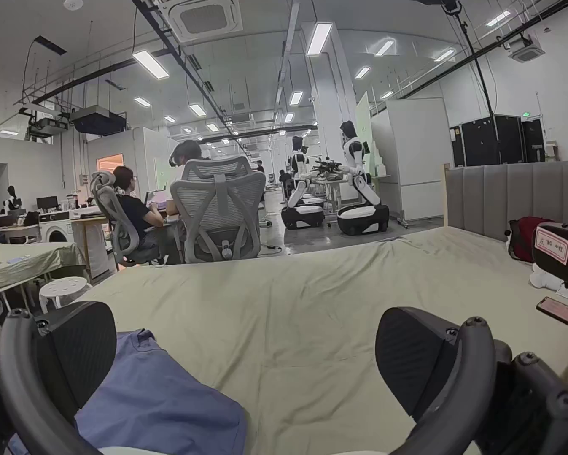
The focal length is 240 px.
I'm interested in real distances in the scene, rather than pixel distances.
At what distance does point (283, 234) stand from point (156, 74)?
3969mm

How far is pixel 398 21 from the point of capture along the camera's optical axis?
4.598 m

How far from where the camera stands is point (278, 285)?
3.042ft

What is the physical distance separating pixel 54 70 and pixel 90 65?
54.13 inches

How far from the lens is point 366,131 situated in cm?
365.5

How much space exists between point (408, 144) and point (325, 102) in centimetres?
341.4

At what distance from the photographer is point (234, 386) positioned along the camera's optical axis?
0.432m

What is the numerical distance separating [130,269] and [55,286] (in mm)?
491

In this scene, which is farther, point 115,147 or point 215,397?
point 115,147

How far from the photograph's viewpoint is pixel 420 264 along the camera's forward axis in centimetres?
90.9

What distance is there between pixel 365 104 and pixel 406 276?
3.552 m

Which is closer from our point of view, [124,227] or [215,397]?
[215,397]

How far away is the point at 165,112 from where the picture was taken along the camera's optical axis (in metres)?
6.589

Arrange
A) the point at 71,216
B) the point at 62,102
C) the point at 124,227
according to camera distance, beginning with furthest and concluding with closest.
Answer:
1. the point at 62,102
2. the point at 71,216
3. the point at 124,227

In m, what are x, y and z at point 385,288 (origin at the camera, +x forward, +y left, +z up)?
(0.780, -0.352, -0.216)

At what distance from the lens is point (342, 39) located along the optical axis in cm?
540.1

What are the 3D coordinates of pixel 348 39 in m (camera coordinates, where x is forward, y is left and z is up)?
(5.414, -2.132, 5.315)

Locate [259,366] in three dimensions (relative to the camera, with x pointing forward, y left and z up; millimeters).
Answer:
(493, 45, -319)

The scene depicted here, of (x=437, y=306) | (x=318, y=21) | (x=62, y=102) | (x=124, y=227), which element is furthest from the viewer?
(x=62, y=102)

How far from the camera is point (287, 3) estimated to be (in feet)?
12.272

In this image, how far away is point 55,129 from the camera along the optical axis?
4.231 meters

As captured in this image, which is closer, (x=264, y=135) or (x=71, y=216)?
(x=71, y=216)

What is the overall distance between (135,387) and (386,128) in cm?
380.2
